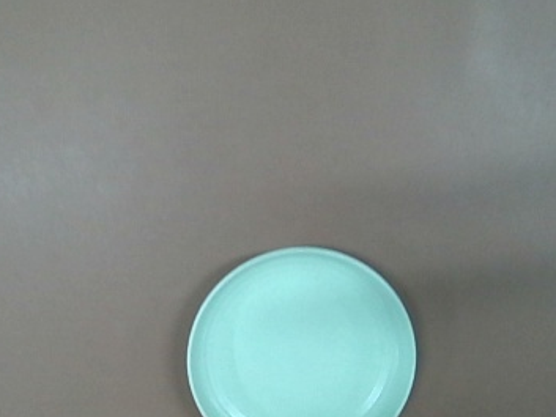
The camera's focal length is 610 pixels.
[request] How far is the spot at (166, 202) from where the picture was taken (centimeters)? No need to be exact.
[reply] The spot at (166, 202) sits about 54 cm away.
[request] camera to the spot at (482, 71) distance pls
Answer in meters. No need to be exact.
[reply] The spot at (482, 71) sits about 0.56 m away.
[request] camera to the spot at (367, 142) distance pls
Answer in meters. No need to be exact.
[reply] It's about 0.56 m away.
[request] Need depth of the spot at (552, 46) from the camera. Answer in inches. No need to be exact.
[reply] Estimated at 22 in.
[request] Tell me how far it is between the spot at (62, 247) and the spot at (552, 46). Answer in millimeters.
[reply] Straight line: 462 mm.
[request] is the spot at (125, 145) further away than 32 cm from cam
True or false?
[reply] True
